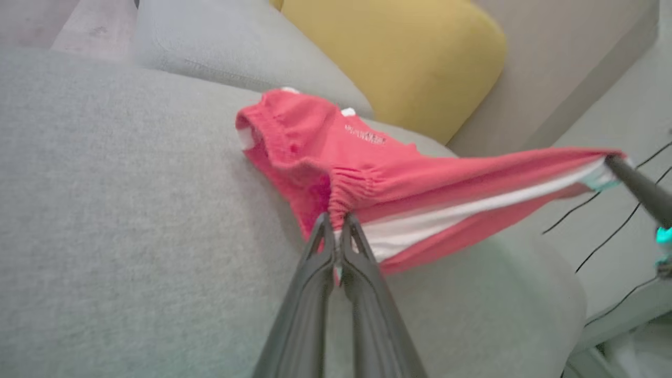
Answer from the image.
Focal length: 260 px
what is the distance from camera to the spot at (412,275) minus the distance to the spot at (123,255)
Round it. 9 cm
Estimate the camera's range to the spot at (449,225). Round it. 17 cm
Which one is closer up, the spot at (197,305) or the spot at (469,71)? the spot at (197,305)
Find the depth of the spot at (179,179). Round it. 18 cm
